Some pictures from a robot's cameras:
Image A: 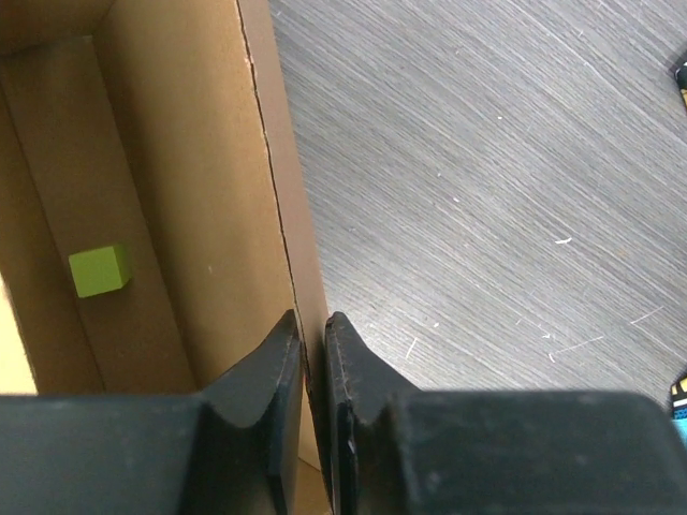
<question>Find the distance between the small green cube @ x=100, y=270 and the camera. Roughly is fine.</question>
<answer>276 millimeters</answer>
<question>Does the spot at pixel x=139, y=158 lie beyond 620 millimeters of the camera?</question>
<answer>No</answer>
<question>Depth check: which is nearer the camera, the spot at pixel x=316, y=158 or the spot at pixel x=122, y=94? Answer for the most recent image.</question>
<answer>The spot at pixel x=122, y=94</answer>
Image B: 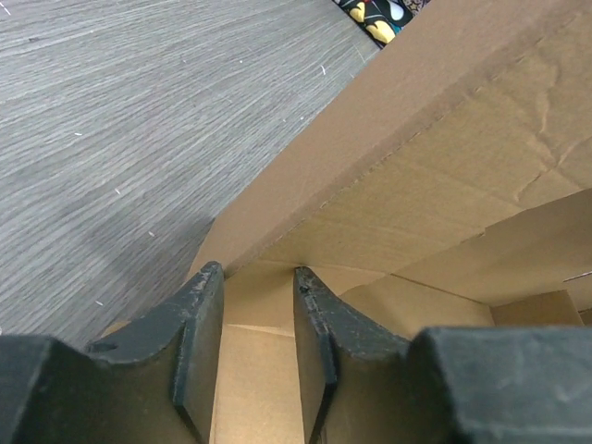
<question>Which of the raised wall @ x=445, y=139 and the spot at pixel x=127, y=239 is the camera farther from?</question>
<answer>The spot at pixel x=127, y=239</answer>
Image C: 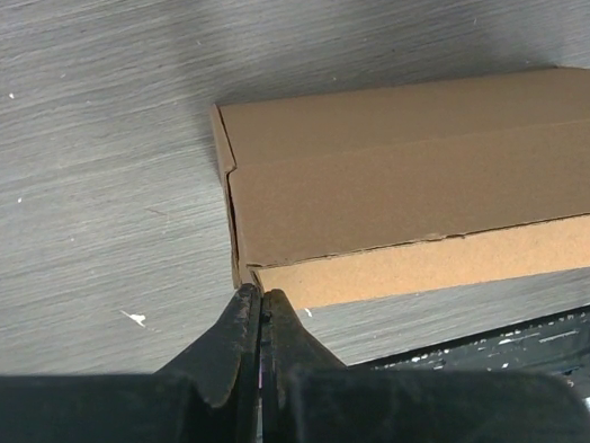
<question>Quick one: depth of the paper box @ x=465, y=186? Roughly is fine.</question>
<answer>178 millimeters</answer>
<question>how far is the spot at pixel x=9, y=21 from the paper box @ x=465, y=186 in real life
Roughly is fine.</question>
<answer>292 millimeters</answer>
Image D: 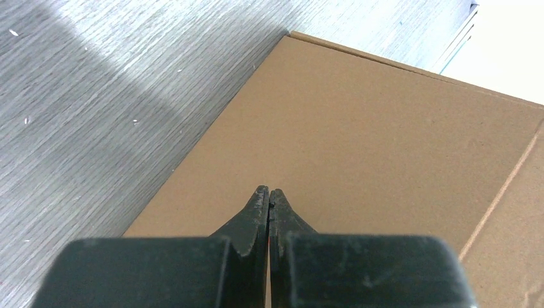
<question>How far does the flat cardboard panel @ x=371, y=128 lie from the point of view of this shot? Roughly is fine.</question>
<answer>175 millimeters</answer>
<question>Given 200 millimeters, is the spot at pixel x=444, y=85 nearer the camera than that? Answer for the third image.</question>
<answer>No</answer>
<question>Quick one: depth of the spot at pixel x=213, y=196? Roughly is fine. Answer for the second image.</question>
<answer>224 millimeters</answer>
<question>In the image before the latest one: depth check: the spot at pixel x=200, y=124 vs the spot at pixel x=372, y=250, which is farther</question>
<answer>The spot at pixel x=200, y=124</answer>
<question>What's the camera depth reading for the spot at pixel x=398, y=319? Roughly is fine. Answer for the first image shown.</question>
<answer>338 millimeters</answer>
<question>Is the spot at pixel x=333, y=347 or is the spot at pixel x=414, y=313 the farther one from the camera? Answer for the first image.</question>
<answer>The spot at pixel x=414, y=313</answer>
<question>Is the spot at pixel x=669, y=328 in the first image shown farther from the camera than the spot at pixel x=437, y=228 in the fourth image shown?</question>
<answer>Yes</answer>
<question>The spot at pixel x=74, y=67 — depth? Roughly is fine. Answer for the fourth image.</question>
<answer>144 millimeters</answer>
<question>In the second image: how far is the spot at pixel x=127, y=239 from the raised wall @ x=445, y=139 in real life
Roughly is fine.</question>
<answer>145 millimeters</answer>
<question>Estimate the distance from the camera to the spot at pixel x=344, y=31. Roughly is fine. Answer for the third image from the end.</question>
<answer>451 millimeters</answer>
